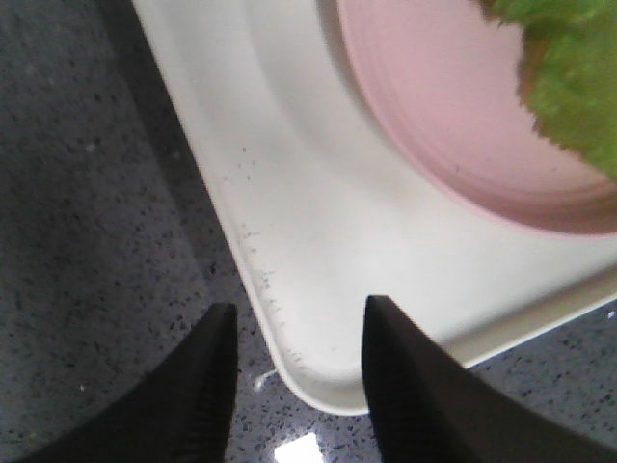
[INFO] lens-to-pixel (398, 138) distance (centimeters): 19
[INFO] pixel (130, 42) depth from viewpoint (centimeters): 21
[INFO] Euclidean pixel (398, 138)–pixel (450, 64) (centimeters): 5
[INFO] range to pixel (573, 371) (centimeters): 22
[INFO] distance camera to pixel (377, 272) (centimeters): 21
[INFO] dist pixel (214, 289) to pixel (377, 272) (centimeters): 7
